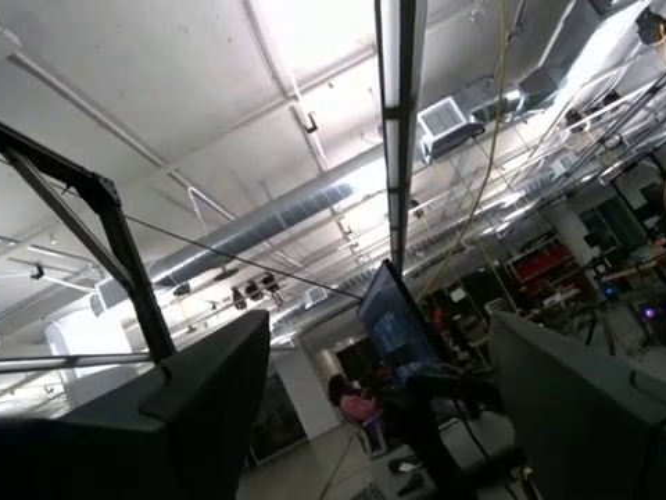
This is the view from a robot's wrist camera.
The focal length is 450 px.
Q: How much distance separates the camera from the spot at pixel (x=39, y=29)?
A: About 1.99 m
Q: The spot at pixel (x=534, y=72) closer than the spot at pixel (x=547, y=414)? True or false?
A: False
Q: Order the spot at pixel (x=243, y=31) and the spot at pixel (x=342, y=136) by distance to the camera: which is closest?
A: The spot at pixel (x=243, y=31)
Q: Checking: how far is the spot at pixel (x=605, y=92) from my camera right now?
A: About 4.85 m
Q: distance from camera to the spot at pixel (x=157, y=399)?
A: About 0.06 m
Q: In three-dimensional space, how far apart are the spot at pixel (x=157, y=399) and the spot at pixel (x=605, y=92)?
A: About 5.91 m
